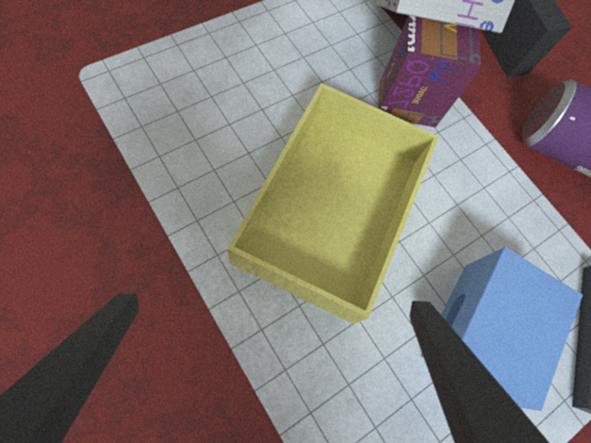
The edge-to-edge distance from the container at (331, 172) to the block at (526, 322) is 47 millimetres.
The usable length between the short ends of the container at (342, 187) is 129 millimetres.
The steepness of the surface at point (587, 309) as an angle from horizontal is 90 degrees.
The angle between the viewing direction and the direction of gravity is 21 degrees.
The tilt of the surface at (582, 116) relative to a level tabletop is 32 degrees.
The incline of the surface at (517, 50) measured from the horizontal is 90 degrees.
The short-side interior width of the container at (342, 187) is 83 millimetres.
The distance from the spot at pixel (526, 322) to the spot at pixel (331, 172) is 154 millimetres.
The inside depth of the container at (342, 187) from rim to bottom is 32 millimetres.
